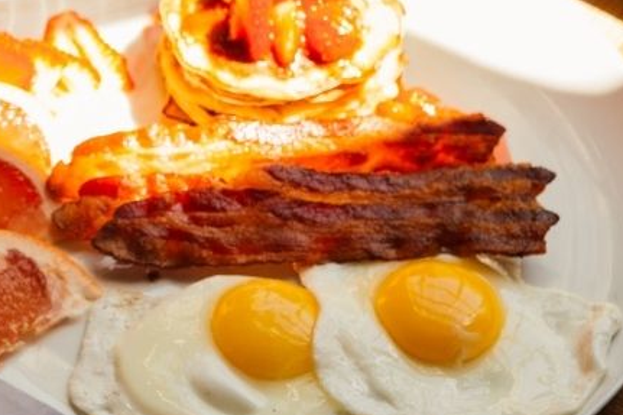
The z-distance from the camera to the pancake seen at (299, 73) is 80.6 cm.
The distance between the lens and the fried egg seen at (218, 381) is 72.1 cm.
distance from the pancake seen at (299, 73) to the fried egg seen at (218, 381) is roughly 13.6 cm
In camera coordinates, the white plate has a depth of 82.2 cm.
